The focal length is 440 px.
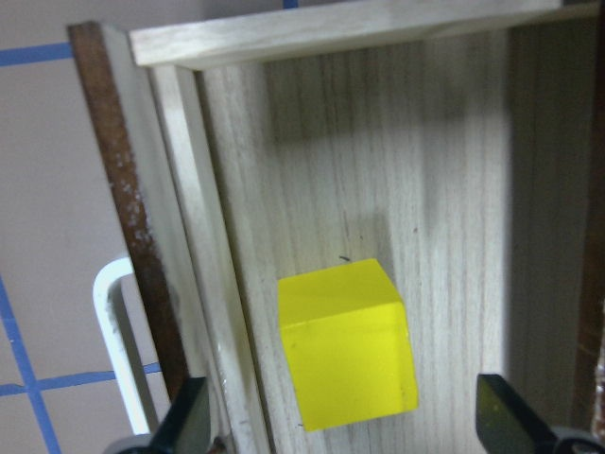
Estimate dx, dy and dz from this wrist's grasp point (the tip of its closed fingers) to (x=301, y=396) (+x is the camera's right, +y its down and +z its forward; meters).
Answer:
(-0.014, 0.010, 0.016)

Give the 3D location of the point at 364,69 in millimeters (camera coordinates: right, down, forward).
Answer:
(27, -72, 197)

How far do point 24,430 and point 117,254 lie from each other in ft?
0.576

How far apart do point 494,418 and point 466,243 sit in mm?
111

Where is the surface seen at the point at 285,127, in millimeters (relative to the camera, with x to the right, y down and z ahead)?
(-9, -47, 202)

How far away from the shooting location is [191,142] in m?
0.158

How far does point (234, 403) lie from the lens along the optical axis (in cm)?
18.6

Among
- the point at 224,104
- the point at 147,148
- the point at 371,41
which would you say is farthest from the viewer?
the point at 224,104

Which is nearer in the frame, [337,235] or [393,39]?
[393,39]

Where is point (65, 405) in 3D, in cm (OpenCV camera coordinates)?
(-19.5, 14.4, 35.6)

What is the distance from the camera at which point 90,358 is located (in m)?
0.348

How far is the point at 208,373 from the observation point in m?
0.168

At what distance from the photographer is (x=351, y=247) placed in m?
0.221

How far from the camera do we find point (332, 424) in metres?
0.180

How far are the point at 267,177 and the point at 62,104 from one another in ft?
0.595

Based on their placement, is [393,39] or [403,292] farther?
[403,292]

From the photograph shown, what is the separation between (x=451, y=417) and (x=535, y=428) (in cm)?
16.1

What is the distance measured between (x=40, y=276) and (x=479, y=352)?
308 millimetres

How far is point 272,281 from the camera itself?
0.222 meters

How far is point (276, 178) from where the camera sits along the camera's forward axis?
0.208 metres

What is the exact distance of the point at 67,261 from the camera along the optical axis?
12.82 inches

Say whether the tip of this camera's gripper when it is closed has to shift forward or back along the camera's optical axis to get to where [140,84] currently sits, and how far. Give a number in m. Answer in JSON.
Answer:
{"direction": "back", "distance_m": 0.020}

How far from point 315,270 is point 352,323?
0.055 meters

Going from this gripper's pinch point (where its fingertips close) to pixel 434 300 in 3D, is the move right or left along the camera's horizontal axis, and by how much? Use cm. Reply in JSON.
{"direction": "right", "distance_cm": 5.6}

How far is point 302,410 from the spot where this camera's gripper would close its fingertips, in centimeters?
2.7

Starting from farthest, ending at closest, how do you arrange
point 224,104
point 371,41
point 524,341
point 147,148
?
point 524,341, point 224,104, point 371,41, point 147,148

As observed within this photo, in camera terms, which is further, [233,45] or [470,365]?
[470,365]
